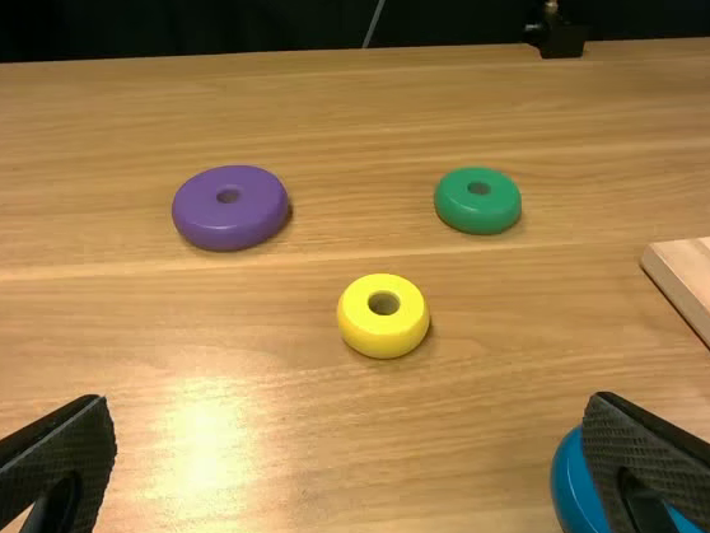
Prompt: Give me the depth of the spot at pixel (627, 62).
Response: 0.542 m

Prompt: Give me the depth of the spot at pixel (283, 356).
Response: 0.259 m

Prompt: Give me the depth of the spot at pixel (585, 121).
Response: 0.444 m

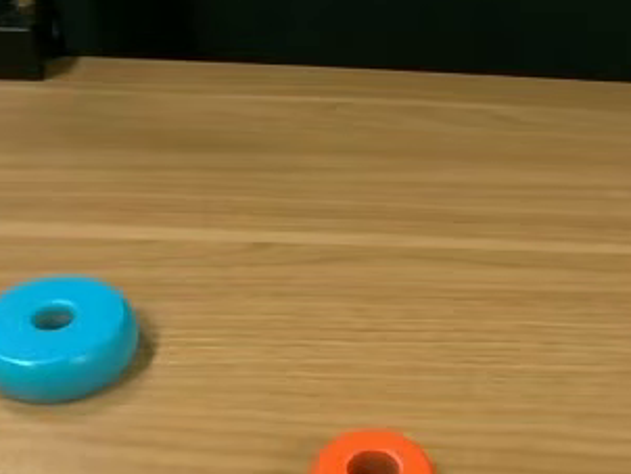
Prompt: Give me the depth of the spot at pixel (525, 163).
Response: 0.492 m

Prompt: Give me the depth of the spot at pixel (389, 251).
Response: 0.409 m

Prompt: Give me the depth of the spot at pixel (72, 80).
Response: 0.583 m

